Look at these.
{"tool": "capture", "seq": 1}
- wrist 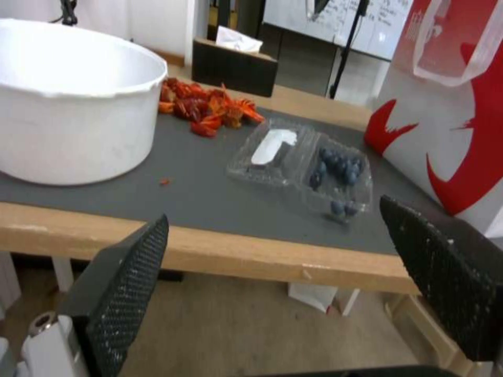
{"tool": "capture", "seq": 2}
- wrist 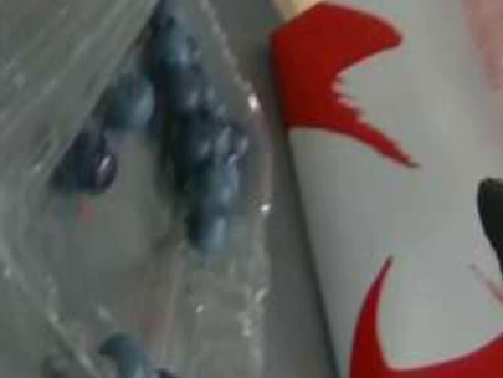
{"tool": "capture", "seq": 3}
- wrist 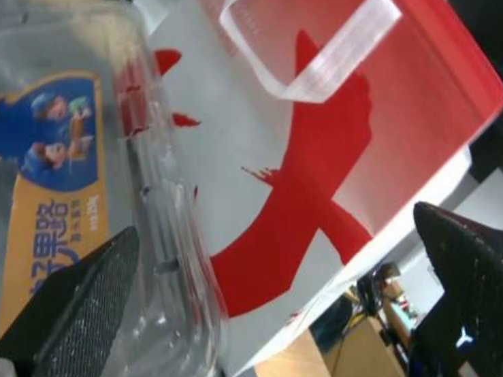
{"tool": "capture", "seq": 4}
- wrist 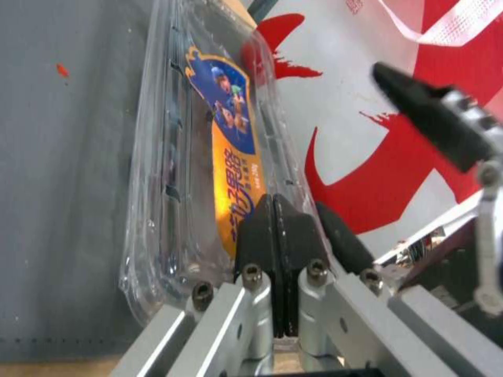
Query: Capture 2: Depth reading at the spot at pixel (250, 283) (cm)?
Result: approx. 33.1 cm
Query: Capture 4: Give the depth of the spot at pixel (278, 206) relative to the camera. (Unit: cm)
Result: approx. 12.8 cm
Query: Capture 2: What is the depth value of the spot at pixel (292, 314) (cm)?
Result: approx. 37.8 cm
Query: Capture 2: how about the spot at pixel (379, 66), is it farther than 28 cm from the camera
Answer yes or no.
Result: yes
